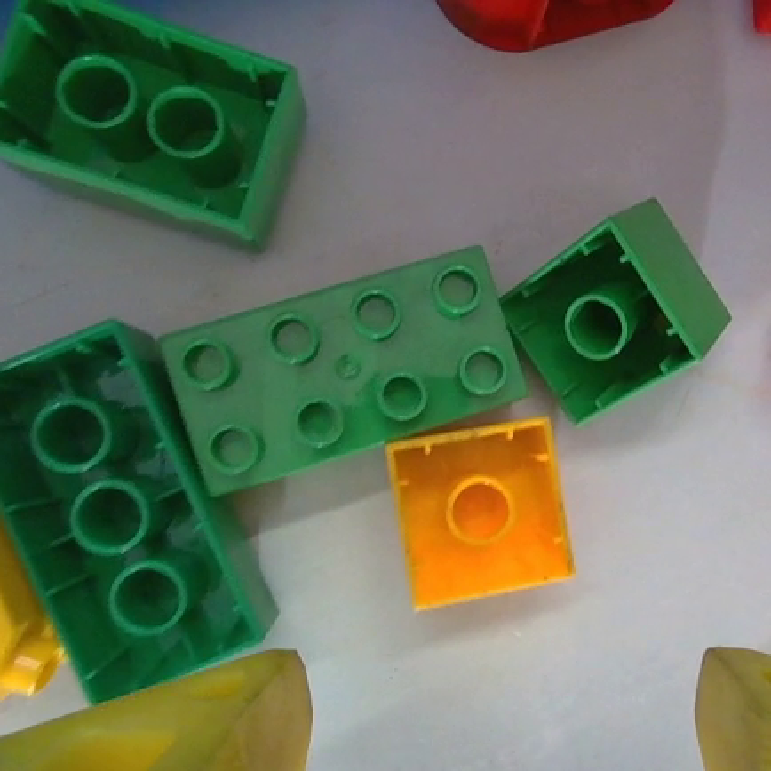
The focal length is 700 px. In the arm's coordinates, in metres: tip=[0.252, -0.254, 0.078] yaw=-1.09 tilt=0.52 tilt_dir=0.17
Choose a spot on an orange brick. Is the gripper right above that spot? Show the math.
Orange brick: at (478, 512)
Going straight down, the gripper lands at: (455, 597)
Error right in the picture ≈ 0.003 m
Error up in the picture ≈ 0.020 m
Picture right, in the arm's axes = (cos(yaw), sin(yaw)) = (cos(-1.09), sin(-1.09)) = (0.462, -0.887)
Picture up, in the arm's axes = (-sin(yaw), cos(yaw)) = (0.887, 0.462)
Move = error right × picture right + error up × picture up = 0.003 × (0.462, -0.887) + 0.020 × (0.887, 0.462) = (0.019, 0.007) m
New position = tip + move = (0.252, -0.254) + (0.019, 0.007) = (0.271, -0.247) m
Distance to move = √(0.019² + 0.007²) = 0.02025 m
Lined up (within 0.02 m)? 0.02025 ≥ 0.02, so no
